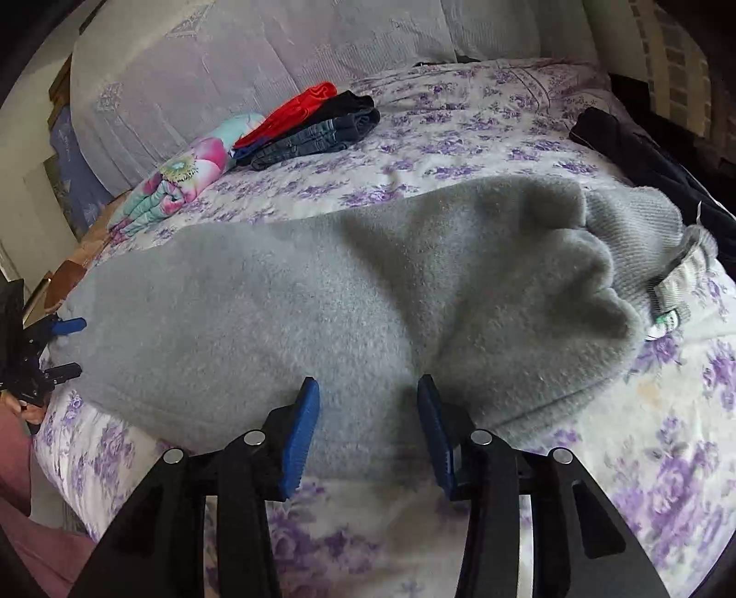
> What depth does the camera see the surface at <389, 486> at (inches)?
3.7 inches
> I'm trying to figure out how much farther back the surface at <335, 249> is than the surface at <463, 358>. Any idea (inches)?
2.5 inches
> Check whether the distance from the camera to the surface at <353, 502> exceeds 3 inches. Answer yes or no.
Yes
